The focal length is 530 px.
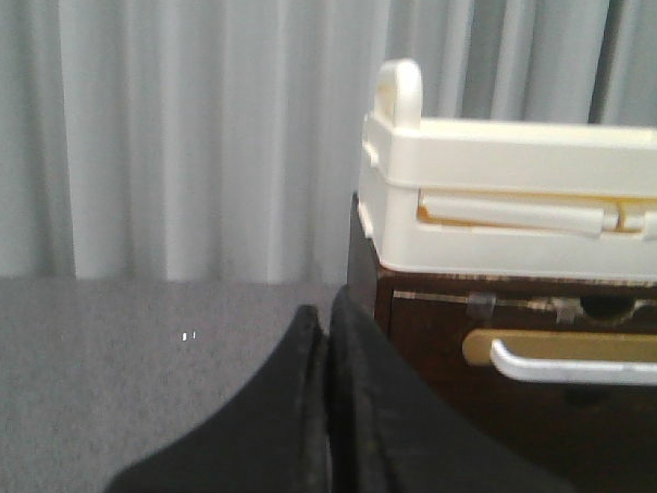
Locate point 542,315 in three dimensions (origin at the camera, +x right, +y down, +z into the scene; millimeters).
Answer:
(157, 50, 396)

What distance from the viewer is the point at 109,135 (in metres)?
0.77

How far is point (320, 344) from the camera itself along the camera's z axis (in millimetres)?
118

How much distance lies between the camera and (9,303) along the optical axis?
0.77m

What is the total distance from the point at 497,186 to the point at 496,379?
0.493ft

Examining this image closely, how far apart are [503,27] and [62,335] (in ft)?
2.41

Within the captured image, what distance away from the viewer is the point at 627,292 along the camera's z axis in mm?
392

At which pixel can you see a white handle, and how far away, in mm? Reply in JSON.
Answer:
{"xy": [583, 366], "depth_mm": 376}

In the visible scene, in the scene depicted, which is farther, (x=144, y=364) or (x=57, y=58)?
(x=57, y=58)

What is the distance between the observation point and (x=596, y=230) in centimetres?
38.1

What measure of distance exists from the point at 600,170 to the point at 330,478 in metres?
0.35

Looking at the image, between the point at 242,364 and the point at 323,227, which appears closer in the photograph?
the point at 242,364

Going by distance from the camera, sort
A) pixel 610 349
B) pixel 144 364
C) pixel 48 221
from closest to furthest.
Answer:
pixel 610 349, pixel 144 364, pixel 48 221

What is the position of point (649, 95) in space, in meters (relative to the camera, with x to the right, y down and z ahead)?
(0.480, -0.226, 0.789)

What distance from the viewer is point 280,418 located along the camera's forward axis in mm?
73

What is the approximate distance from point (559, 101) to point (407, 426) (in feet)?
2.69

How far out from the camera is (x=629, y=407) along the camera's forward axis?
42.4 cm

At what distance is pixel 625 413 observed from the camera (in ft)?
1.40
